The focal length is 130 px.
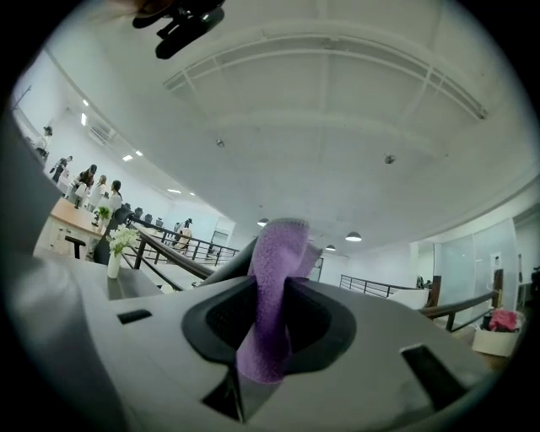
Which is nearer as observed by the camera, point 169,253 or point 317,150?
point 169,253

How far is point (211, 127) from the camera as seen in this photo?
2450mm

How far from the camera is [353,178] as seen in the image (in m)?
2.801

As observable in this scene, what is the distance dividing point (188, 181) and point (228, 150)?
1285 mm

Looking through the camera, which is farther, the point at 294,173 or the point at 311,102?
the point at 294,173

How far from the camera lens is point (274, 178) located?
3595 mm

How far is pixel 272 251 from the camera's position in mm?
97

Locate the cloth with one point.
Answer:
[273, 295]

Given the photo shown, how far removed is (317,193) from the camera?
3.680 m

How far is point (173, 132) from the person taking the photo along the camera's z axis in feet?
6.301

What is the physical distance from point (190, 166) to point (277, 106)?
228.9 centimetres

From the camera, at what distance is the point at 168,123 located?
1.754 meters

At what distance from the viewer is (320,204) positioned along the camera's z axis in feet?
13.246

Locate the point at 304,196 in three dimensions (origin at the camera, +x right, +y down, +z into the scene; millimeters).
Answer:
(1056, -537, 3935)

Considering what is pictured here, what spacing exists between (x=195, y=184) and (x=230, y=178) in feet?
3.369

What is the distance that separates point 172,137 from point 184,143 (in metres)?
0.273

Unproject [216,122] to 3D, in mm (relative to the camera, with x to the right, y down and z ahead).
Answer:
(-1214, -2019, 2364)

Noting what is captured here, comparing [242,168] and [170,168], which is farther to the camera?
[242,168]
